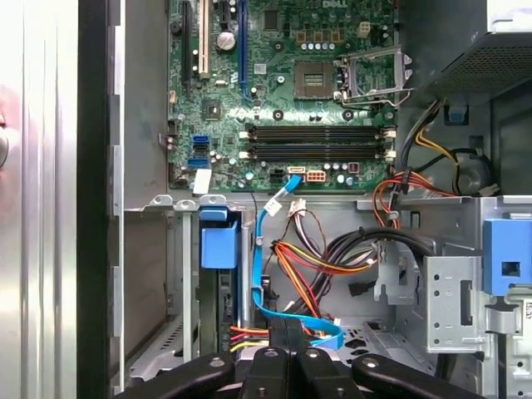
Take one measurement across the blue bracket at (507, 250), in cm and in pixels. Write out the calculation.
Real size ≈ 4.4 cm
Endpoints: (507, 219), (507, 292)
Size in the image = 292 - 219 = 73 px
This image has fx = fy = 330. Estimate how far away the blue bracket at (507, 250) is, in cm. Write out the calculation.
Distance from the camera = focal length · real size / size in the image = 330 · 4.4 / 73 = 19.9 cm
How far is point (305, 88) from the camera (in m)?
0.351
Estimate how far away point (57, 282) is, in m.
0.378
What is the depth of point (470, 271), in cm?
20.4
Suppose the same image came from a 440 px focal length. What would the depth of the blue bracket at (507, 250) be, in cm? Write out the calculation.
Distance from the camera = focal length · real size / size in the image = 440 · 4.4 / 73 = 26.5 cm
